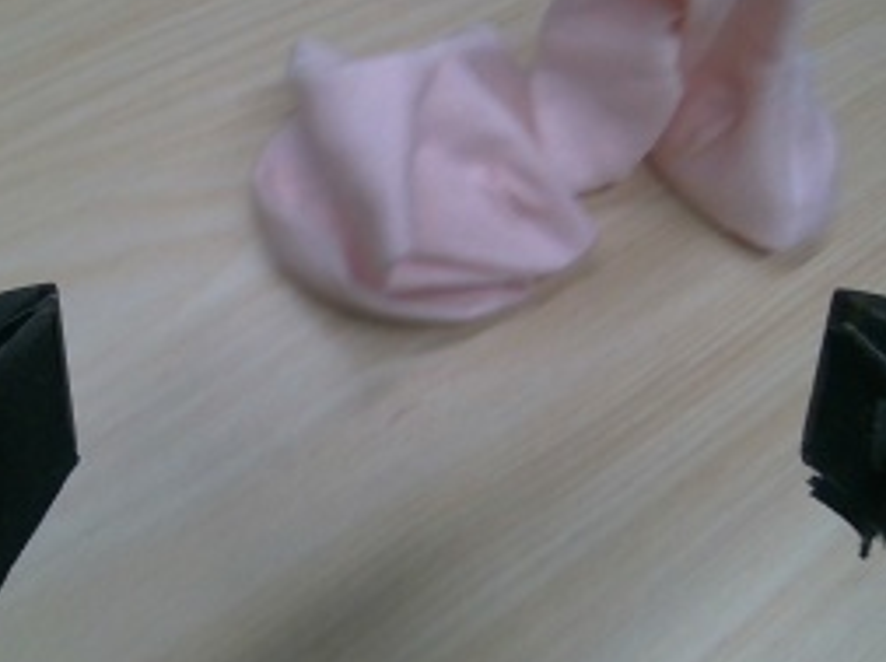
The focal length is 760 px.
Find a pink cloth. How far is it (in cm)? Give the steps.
Position in the image: (435, 155)
Opposite edges: (262, 163), (795, 42)
Span in pixels = sqrt((795 - 262)**2 + (163 - 42)**2) = 547 px
Actual span ~ 12.8 cm
Distance from the camera = focal length * actual span / span in pixels = 760 * 12.8 / 547 = 17.8 cm
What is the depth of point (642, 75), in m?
0.183
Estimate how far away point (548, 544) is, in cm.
15.6
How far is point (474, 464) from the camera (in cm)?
16.4
